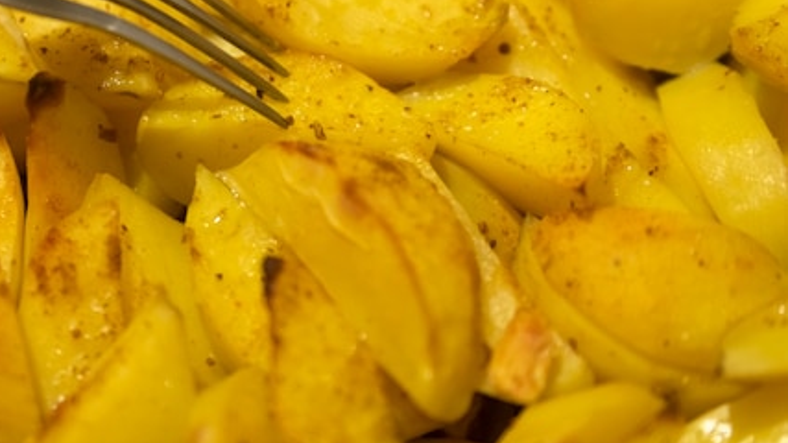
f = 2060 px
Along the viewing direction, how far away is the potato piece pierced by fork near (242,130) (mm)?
Around 372 millimetres

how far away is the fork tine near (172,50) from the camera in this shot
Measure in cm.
Around 36.3 centimetres

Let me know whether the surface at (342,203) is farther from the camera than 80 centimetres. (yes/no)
No

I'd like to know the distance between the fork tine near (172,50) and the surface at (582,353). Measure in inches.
Around 3.5 inches

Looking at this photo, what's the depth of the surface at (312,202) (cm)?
Around 34.8 centimetres

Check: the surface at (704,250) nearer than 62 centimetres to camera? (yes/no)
Yes

